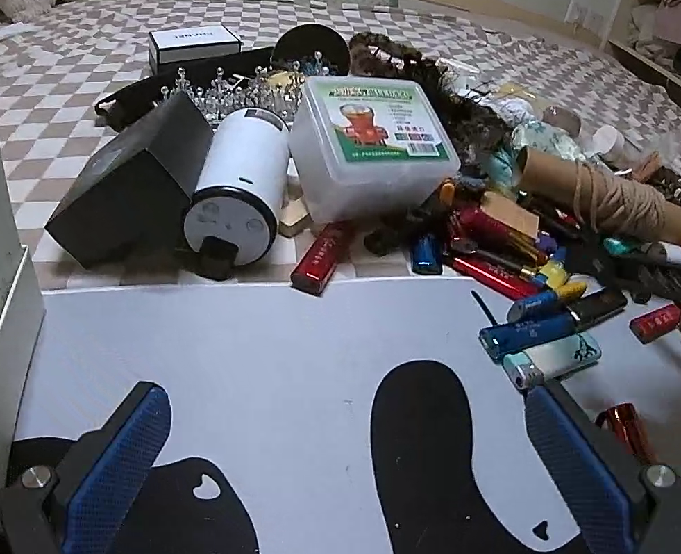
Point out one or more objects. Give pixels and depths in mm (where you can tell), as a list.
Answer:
- black box [127, 190]: 221 mm
- white board [280, 343]: 238 mm
- checked bed cover [57, 65]: 479 mm
- clear plastic box [370, 149]
- white cylinder [238, 190]: 242 mm

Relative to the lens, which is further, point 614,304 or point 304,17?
point 304,17

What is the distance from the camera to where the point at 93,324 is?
22.4 centimetres

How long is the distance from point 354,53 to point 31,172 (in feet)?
1.43

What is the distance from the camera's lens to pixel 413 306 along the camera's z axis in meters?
0.27

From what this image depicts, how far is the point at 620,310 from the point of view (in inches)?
12.09

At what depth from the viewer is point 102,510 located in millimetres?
69

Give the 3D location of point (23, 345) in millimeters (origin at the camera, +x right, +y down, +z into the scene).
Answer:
(-175, 39, 186)

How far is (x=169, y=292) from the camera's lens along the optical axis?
252mm

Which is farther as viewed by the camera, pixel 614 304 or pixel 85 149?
pixel 85 149

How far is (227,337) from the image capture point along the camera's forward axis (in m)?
0.24

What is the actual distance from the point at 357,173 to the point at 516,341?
14.5 centimetres

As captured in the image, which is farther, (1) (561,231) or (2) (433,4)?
(2) (433,4)

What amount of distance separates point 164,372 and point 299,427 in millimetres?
78

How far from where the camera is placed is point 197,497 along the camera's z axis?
6.57 inches

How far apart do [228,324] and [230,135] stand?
0.451 ft

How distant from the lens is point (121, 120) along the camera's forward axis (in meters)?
0.39

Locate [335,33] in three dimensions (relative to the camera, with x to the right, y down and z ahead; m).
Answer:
(-0.006, -0.289, 0.451)
